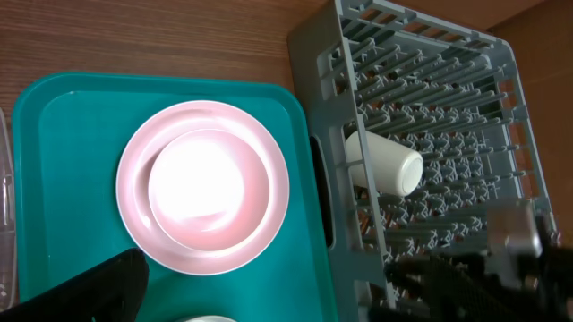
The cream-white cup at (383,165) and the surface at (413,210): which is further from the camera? The surface at (413,210)
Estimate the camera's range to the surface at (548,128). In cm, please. 72.9 cm
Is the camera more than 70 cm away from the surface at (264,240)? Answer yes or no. No
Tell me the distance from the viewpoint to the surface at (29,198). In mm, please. 243 mm
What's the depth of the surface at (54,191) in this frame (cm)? 25.6 cm
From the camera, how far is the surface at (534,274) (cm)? 15.4 cm
